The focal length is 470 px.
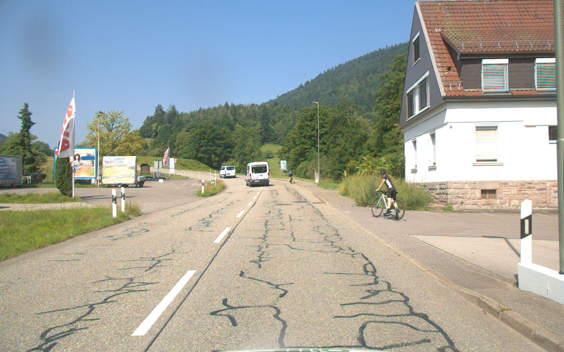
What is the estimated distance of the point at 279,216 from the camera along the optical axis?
1591cm

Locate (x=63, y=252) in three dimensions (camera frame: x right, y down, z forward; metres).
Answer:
(-4.53, 1.55, 9.66)

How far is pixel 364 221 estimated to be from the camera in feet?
47.2

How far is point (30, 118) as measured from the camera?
50.9m

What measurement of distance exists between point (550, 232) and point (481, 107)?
30.6ft

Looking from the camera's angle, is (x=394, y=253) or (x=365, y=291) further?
(x=394, y=253)

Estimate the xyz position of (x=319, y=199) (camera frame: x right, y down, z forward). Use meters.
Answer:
(1.68, 1.31, 24.34)

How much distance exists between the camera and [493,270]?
24.0ft

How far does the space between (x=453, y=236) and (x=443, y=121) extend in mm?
11905

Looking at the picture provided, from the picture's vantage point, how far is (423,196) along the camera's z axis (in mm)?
21302

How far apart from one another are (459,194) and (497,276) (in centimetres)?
1446

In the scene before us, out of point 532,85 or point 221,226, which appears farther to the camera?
point 532,85

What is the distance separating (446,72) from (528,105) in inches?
152

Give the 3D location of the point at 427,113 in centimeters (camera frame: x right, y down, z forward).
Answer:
(736, -300, 2480)

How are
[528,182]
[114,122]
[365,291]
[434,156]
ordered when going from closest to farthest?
[365,291] < [528,182] < [434,156] < [114,122]

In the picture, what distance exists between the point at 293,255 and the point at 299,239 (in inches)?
82.2

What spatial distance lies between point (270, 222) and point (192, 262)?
246 inches

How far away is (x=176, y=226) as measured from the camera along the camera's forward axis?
1352 centimetres

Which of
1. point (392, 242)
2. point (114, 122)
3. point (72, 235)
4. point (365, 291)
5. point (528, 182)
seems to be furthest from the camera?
point (114, 122)

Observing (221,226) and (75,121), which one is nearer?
(221,226)

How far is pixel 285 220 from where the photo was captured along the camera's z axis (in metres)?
14.7

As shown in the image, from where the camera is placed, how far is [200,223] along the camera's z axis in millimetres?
14171

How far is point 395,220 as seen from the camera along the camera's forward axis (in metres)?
15.3
